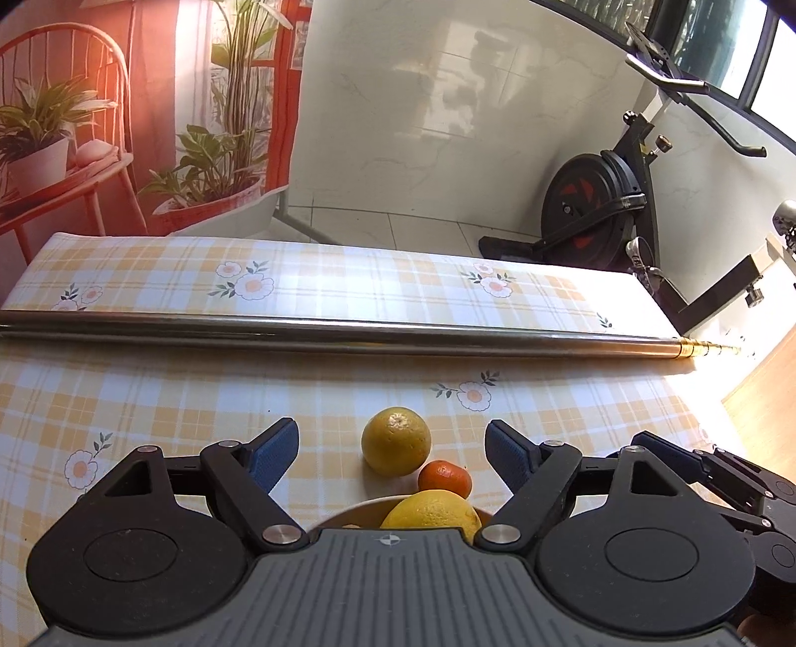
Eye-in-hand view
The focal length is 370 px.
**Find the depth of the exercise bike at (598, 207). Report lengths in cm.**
103.5

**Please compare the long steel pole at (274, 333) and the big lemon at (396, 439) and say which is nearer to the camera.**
big lemon

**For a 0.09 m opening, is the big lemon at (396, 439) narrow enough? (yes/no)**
yes

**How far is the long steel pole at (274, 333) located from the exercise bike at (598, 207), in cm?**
115.7

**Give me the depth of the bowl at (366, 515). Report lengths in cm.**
20.1

